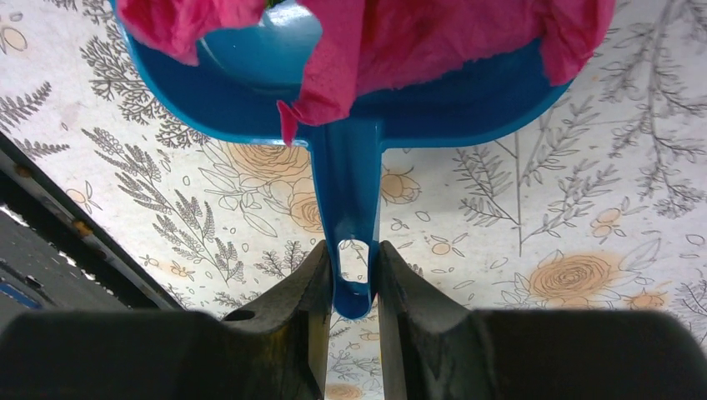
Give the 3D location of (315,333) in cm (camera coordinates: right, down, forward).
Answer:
(-1.0, 3.2, 9.0)

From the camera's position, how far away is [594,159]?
0.474 ft

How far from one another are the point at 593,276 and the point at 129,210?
24.3 centimetres

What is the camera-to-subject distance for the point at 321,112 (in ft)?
0.297

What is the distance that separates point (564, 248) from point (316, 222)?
0.409ft

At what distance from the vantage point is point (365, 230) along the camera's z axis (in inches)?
4.89

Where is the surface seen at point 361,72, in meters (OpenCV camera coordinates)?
(0.001, -0.033, 0.090)

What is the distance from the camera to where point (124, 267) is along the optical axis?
21.6 cm

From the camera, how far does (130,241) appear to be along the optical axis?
191 mm

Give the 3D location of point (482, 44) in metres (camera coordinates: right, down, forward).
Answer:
(0.029, -0.036, 0.082)

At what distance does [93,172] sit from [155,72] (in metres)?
0.093

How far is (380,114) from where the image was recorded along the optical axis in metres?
0.107

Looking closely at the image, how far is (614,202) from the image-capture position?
0.521ft

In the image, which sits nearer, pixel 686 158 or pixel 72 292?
pixel 686 158

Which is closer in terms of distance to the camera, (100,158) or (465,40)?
(465,40)

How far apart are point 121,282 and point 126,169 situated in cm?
10.5

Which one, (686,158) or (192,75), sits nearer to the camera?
(192,75)

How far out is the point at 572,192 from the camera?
0.513 feet

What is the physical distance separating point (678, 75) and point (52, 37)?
211 mm

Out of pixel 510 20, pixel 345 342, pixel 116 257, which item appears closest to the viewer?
pixel 510 20

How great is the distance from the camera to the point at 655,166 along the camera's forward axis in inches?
5.72

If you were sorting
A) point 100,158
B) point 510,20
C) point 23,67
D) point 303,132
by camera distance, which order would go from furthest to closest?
point 100,158, point 23,67, point 303,132, point 510,20

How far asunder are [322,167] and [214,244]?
10.7 cm
